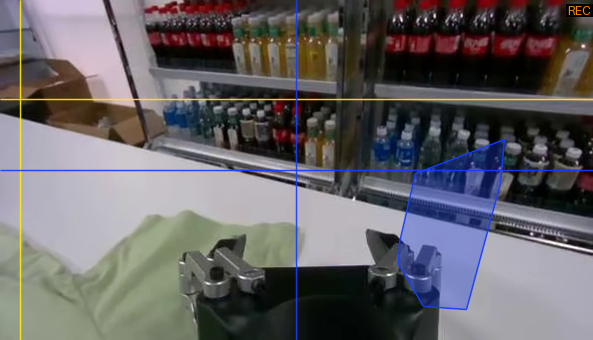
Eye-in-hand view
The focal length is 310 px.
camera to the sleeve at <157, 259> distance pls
0.275 m
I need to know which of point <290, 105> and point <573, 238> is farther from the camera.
point <290, 105>
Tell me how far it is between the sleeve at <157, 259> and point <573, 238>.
1.066 m
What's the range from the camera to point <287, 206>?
0.337 m
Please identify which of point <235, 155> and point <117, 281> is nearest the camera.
point <117, 281>
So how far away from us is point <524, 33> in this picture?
0.761 m
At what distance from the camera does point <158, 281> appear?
0.253 m
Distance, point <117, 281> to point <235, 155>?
1.040 m
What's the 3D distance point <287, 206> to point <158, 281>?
0.144 m
